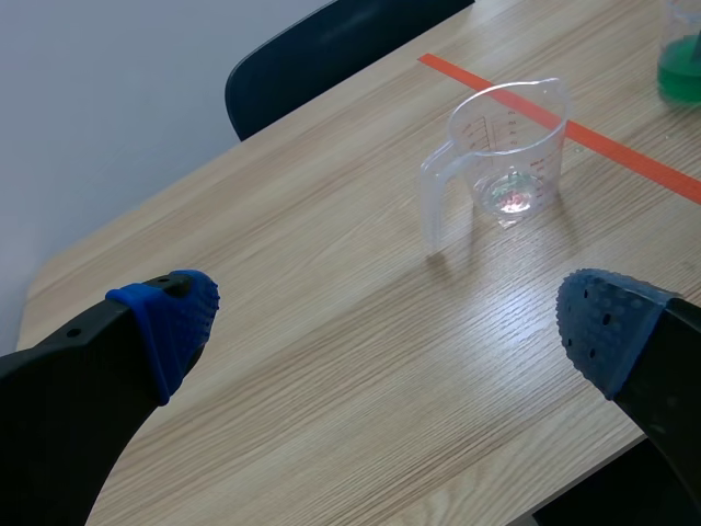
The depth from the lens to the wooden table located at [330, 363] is 14 inches.
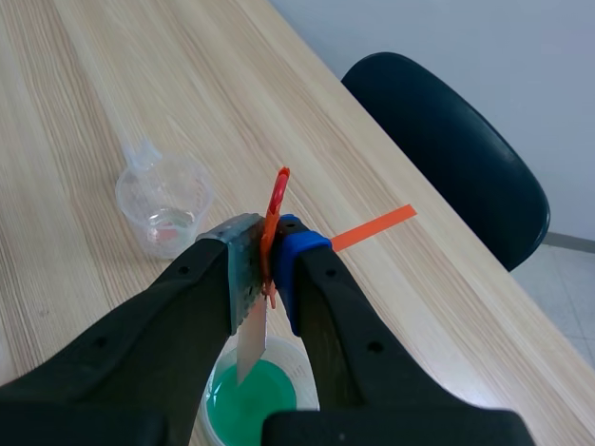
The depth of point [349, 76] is 26 inches.
